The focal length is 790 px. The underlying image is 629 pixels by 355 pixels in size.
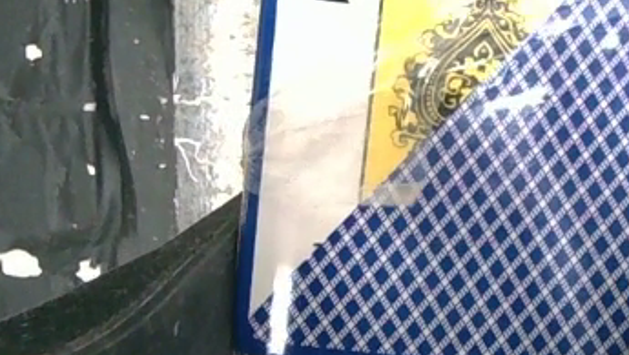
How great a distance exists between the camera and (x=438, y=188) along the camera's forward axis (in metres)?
0.115

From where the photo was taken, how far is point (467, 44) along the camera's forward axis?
11.1 cm

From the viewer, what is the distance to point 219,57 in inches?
12.95

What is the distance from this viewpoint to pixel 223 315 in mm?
117

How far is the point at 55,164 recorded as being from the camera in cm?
35.3

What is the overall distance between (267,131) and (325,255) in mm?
20

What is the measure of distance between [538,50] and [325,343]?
0.053 m

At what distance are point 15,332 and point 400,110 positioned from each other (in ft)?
0.179

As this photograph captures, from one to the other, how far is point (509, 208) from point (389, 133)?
0.82 inches

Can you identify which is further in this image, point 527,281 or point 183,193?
point 183,193

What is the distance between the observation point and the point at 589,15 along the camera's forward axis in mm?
108

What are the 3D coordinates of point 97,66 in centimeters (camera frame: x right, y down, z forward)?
(-8.6, -4.6, 34.0)

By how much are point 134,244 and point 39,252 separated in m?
0.039

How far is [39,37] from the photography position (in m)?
0.338

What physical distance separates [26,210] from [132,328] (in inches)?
11.39

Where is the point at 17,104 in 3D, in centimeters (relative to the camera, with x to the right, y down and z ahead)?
(-11.8, -3.1, 34.7)

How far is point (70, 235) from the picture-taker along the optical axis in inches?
14.23

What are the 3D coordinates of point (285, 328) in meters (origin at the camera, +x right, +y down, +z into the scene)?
(-0.003, 0.022, 0.120)

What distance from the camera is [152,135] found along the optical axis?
34.5 centimetres
